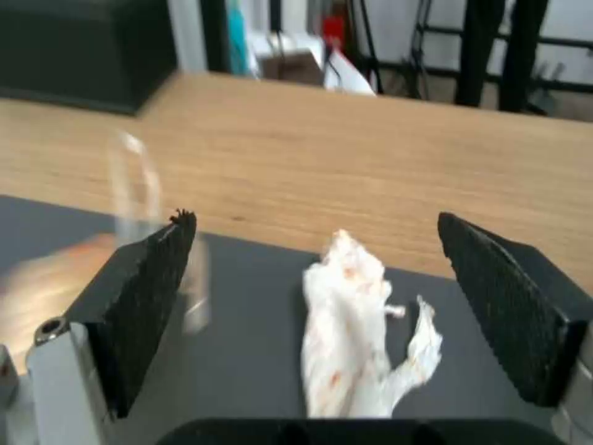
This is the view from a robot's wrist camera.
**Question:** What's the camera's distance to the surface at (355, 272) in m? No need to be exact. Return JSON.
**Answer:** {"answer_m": 0.19}

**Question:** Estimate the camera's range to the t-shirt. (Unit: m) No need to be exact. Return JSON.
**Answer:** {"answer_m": null}

